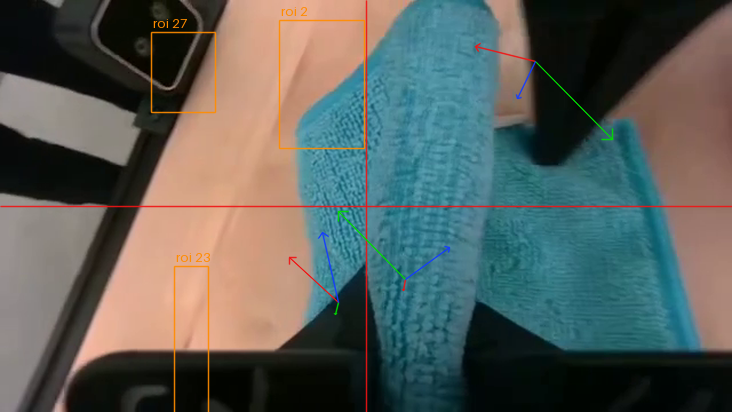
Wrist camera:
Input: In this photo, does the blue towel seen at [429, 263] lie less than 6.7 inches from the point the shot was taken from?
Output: yes
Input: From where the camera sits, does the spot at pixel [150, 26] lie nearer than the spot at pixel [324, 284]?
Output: no
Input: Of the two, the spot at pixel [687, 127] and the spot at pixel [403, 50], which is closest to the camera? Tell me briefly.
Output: The spot at pixel [403, 50].
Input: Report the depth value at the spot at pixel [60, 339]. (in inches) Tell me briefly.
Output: Close to 7.1 inches.
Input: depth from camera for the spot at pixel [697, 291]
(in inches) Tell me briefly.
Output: 4.7 inches from the camera.
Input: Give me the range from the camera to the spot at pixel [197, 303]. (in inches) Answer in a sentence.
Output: That's 6.5 inches.
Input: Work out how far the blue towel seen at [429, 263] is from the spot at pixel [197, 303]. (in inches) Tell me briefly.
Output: roughly 5.3 inches
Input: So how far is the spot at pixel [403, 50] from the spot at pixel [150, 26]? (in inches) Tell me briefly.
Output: Estimated: 5.5 inches.
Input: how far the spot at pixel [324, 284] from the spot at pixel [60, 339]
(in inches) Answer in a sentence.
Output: It's about 5.9 inches.
